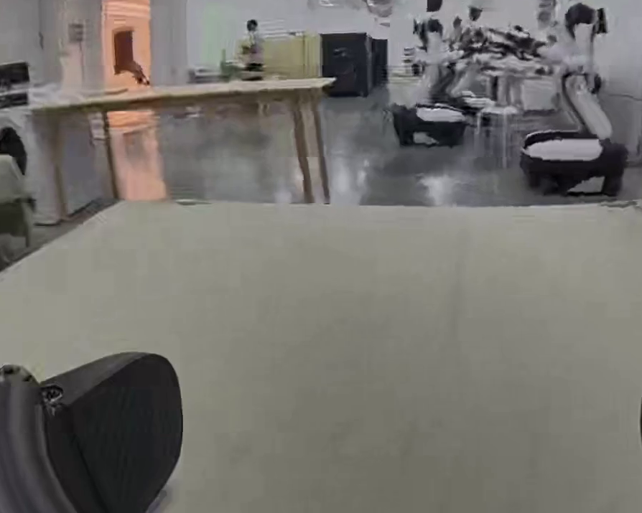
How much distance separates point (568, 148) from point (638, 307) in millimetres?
2009

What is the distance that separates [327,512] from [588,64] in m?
2.586

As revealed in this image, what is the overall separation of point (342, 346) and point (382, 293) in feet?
0.512

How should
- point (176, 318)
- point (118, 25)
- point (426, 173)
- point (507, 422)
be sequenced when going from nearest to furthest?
point (507, 422), point (176, 318), point (426, 173), point (118, 25)

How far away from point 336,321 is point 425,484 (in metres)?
0.323

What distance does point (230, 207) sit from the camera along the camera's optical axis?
46.63 inches

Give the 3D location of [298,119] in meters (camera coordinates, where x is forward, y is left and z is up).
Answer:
(1.850, 0.120, 0.634)

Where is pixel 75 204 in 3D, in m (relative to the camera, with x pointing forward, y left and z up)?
(2.495, 1.677, 0.252)

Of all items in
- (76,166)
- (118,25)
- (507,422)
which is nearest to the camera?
(507,422)

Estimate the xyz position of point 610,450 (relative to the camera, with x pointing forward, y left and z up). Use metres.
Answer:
(0.345, -0.291, -0.236)

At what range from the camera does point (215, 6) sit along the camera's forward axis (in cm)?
652.9

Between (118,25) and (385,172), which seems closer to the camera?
(385,172)

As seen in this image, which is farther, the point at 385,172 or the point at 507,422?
the point at 385,172

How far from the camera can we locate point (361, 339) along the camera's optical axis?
2.007ft

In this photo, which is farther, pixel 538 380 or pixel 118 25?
pixel 118 25

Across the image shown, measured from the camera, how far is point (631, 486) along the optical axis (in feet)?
0.978

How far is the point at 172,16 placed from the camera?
19.631 ft

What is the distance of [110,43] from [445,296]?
8.143 meters

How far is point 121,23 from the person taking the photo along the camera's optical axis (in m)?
6.238

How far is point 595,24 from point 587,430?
7.979 ft

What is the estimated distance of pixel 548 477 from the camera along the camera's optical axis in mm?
345

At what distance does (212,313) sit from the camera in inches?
27.86

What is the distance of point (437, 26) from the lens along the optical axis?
316.9cm
